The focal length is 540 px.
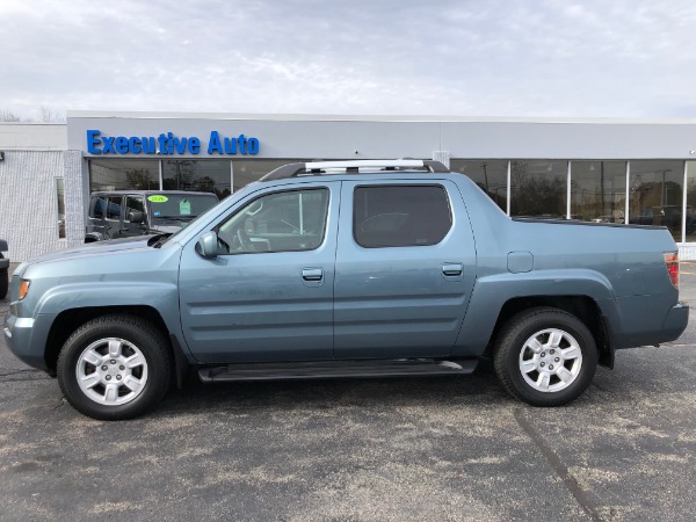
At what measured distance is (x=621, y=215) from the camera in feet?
53.9

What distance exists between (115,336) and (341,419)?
1.77 meters

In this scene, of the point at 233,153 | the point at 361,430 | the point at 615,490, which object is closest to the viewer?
the point at 615,490

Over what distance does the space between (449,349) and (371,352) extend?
61cm

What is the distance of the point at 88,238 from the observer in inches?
421

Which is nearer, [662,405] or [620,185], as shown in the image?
[662,405]

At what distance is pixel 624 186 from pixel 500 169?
391 cm

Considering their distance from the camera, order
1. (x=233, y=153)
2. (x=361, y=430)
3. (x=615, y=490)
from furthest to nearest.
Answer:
(x=233, y=153) → (x=361, y=430) → (x=615, y=490)

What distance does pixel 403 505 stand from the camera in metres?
2.89

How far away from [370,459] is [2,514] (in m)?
2.03

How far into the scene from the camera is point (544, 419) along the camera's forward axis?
404 cm

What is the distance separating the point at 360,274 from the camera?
3.97m

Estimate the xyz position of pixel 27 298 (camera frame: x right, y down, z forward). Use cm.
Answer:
(-232, 27, 392)

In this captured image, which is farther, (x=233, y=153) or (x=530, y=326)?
(x=233, y=153)

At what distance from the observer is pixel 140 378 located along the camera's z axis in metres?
4.03

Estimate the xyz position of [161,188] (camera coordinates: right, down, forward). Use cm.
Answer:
(-507, -198, 1478)

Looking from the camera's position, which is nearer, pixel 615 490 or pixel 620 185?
pixel 615 490

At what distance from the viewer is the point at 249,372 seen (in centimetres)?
402

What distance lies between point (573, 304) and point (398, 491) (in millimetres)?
2264

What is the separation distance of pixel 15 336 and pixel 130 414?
99 cm

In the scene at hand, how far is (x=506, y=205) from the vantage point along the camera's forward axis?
1586 cm

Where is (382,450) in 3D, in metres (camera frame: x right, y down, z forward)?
(0.22, 1.24, 3.54)

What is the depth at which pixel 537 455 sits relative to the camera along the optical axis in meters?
3.46
